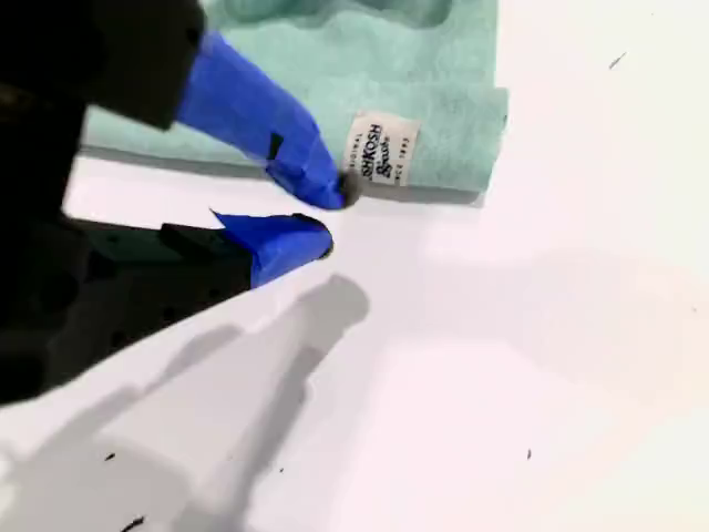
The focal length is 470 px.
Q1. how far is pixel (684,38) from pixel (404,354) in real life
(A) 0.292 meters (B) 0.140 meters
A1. B

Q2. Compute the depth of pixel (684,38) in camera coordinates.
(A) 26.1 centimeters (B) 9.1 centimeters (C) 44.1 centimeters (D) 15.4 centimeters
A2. D

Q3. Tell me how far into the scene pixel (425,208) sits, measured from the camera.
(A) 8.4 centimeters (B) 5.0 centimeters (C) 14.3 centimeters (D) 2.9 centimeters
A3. C

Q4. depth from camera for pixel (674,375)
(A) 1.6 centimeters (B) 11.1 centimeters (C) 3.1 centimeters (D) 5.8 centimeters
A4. B

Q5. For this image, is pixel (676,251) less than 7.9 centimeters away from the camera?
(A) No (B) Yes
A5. A

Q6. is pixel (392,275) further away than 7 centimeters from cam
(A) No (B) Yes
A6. B

